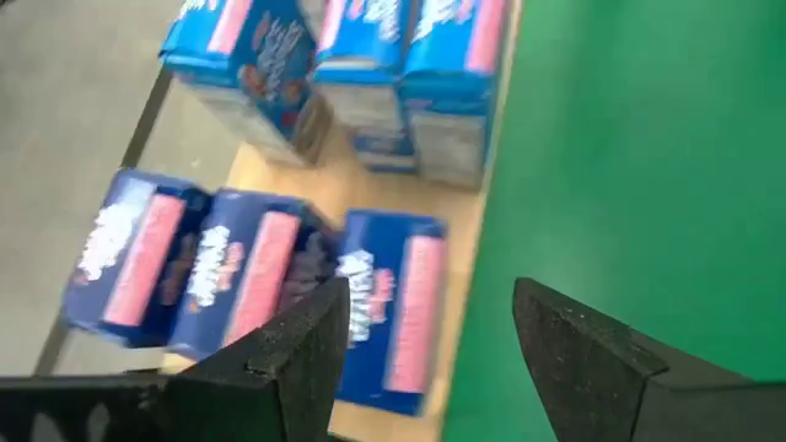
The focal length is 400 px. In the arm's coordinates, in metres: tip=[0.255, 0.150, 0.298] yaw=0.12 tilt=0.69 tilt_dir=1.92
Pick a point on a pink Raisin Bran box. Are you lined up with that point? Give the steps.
Pink Raisin Bran box: at (265, 255)
Spot straight below the gripper: (443, 307)
Error right in the image ≈ -0.066 m
Error up in the image ≈ 0.020 m
Image right, in the arm's axes = (cos(yaw), sin(yaw)) = (cos(0.12), sin(0.12)) = (0.993, 0.120)
Image up, in the arm's axes = (-sin(yaw), cos(yaw)) = (-0.120, 0.993)
Move = error right · image right + error up · image up = -0.066 · (0.993, 0.120) + 0.020 · (-0.120, 0.993) = (-0.068, 0.012) m
Target = tip + move = (0.255, 0.150) + (-0.068, 0.012) = (0.187, 0.162) m
Length of the move = √((-0.068)² + 0.012²) = 0.069 m
Lined up (within 0.02 m)? 0.069 ≥ 0.02, so no
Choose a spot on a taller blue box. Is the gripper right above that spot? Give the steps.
Taller blue box: at (361, 55)
Spot straight below the gripper: (443, 307)
Error right in the image ≈ -0.030 m
Error up in the image ≈ 0.104 m
Image right, in the arm's axes = (cos(yaw), sin(yaw)) = (cos(0.12), sin(0.12)) = (0.993, 0.120)
Image up, in the arm's axes = (-sin(yaw), cos(yaw)) = (-0.120, 0.993)
Move = error right · image right + error up · image up = -0.030 · (0.993, 0.120) + 0.104 · (-0.120, 0.993) = (-0.042, 0.100) m
Target = tip + move = (0.255, 0.150) + (-0.042, 0.100) = (0.213, 0.250) m
Length of the move = √((-0.042)² + 0.100²) = 0.108 m
Lined up (within 0.02 m)? 0.108 ≥ 0.02, so no
